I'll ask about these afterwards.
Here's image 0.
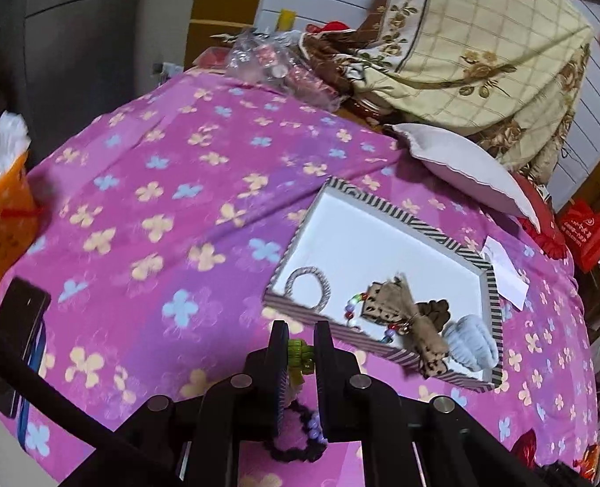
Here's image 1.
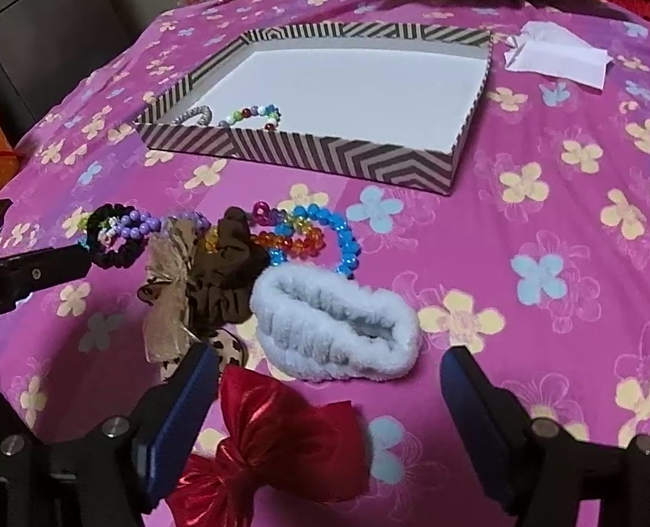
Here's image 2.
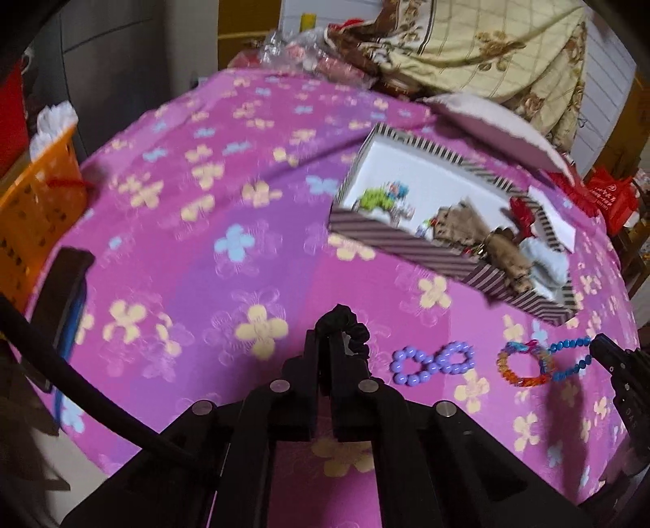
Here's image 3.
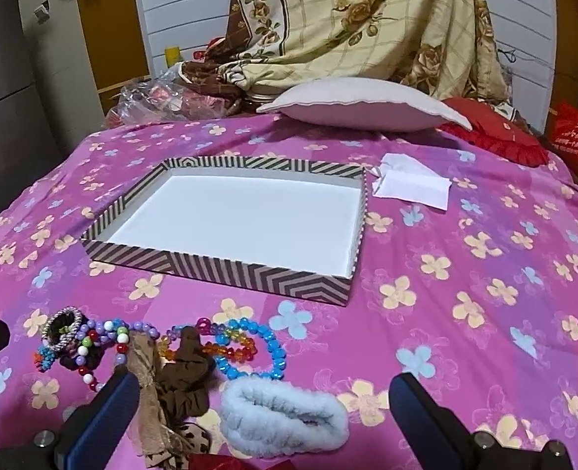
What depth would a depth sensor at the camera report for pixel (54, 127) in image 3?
Pixel (54, 127) in image 3 sits about 132.0 cm away.
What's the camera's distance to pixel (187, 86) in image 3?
Its depth is about 90.6 cm.
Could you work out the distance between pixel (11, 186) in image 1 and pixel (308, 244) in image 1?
My estimate is 53.0 cm.
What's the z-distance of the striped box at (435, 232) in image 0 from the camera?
It's about 40.2 cm away.
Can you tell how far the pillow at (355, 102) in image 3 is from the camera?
Its depth is about 53.3 cm.
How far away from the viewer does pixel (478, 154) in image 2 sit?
Its depth is about 44.5 cm.
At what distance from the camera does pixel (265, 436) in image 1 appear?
I'd say 15.9 cm.
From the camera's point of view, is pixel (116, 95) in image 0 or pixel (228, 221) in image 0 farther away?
Pixel (116, 95) in image 0 lies farther out.
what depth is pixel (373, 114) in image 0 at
79.6 cm, roughly.
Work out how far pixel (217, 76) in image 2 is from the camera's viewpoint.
47.2 cm or so.
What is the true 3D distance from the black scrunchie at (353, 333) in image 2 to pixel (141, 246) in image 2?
Around 22.0 cm.
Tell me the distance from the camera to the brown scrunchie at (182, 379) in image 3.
Maybe 18.0 cm.
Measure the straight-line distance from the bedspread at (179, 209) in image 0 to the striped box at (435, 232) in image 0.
Approximately 38.4 cm.
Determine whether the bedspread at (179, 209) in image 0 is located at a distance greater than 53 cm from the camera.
No.
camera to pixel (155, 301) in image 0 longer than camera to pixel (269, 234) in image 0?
No.
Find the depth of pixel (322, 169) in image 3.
Roughly 43.5 cm from the viewpoint.
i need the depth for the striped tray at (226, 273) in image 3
It's about 28.1 cm away.
